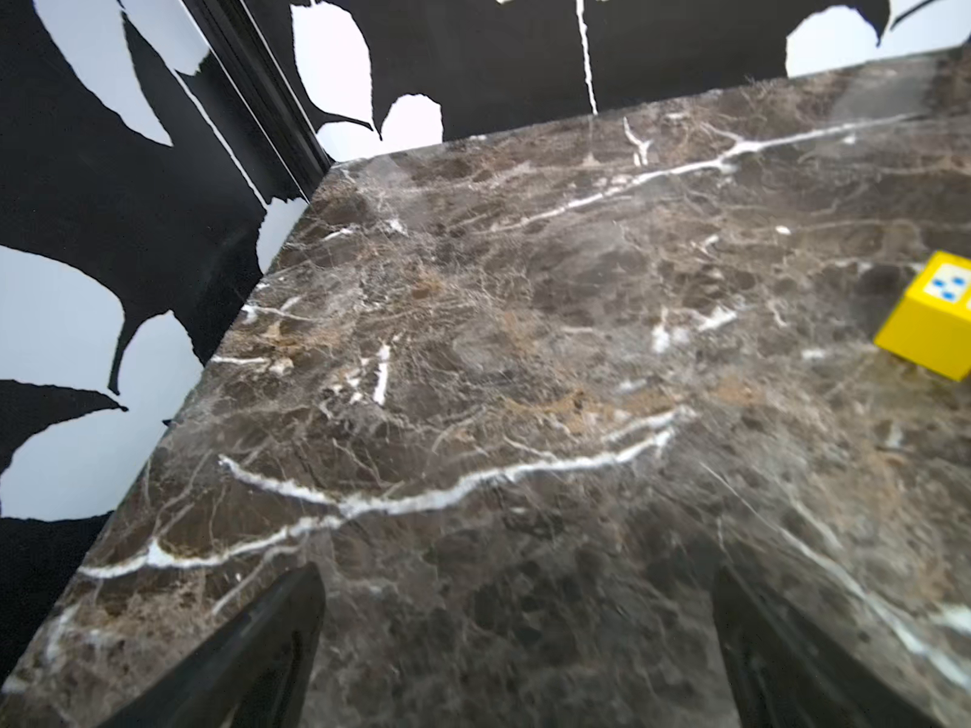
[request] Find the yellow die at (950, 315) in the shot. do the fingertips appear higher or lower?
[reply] Lower
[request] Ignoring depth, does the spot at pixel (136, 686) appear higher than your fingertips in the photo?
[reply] No
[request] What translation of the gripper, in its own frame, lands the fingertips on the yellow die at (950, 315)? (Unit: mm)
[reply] Right 157mm, up 33mm and forward 74mm
